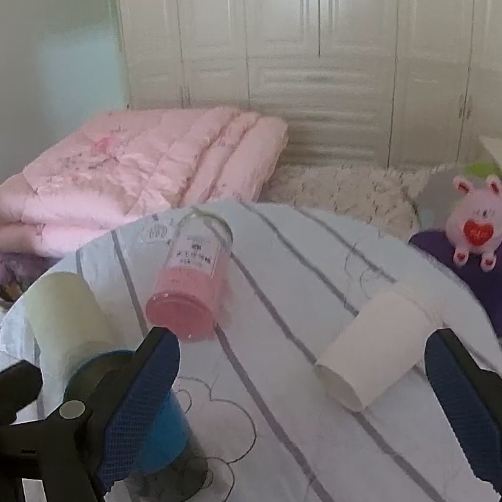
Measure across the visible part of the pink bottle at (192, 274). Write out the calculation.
True size ~ 5.9 cm
Opposite edges: (164, 263), (222, 287)
Size in the image = sqrt((222 - 164)**2 + (287 - 263)**2) = 63 px
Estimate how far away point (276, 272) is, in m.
0.416
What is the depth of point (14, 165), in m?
2.220
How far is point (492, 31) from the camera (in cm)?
150.5
